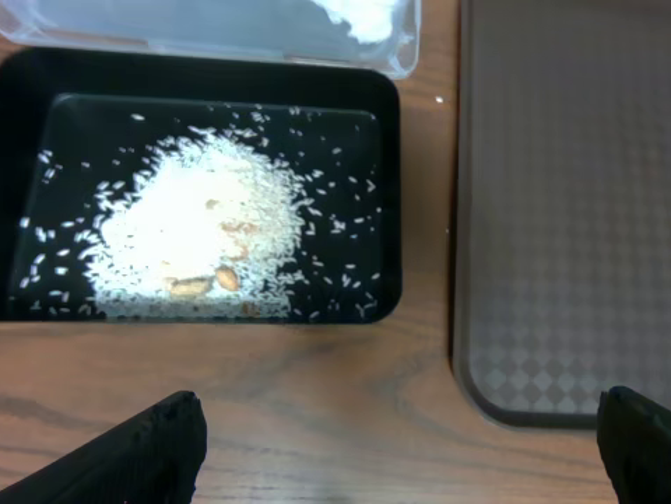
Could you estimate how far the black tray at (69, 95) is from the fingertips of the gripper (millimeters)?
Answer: 378
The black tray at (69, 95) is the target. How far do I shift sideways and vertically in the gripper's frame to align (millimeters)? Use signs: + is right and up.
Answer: -248, 30
